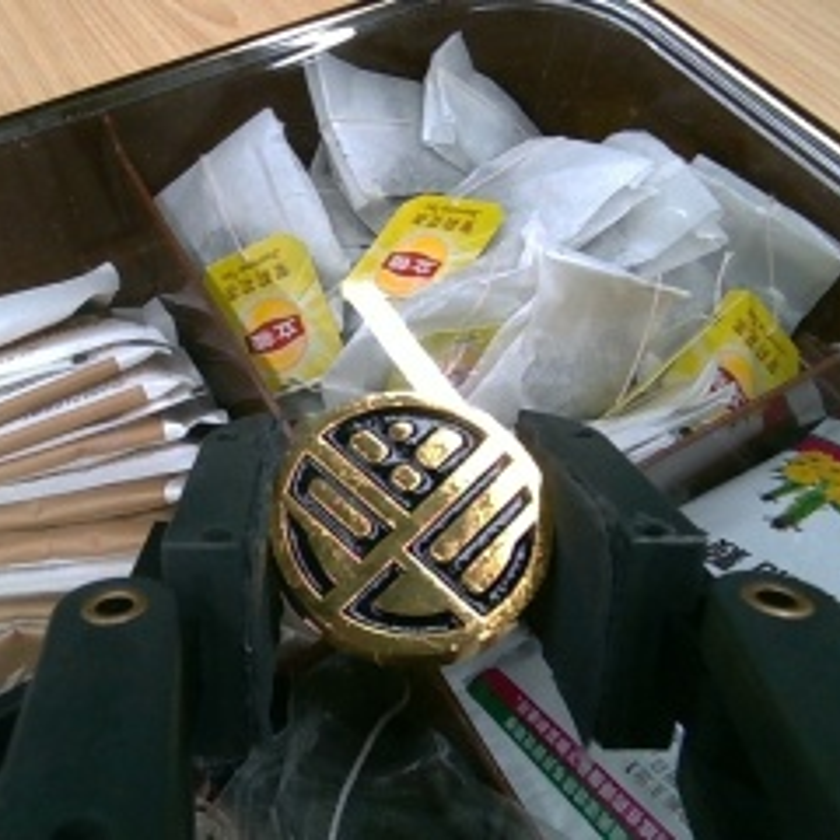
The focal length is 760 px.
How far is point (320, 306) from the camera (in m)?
0.16
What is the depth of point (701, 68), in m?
0.17
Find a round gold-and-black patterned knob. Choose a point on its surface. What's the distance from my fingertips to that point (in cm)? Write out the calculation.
Where the fingertips would meet: at (391, 464), depth ≈ 11.2 cm
Round gold-and-black patterned knob: at (407, 516), depth ≈ 8.6 cm
Forward = object depth − fingertip depth = 8.6 − 11.2 = -2.6 cm
Right of the fingertips ≈ 0.0 cm
Down from the fingertips ≈ 0.4 cm
Straight-line distance = √(forward² + right² + down²) = √((-2.6)² + 0.0² + 0.4²) = 2.6 cm
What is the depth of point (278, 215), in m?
0.17
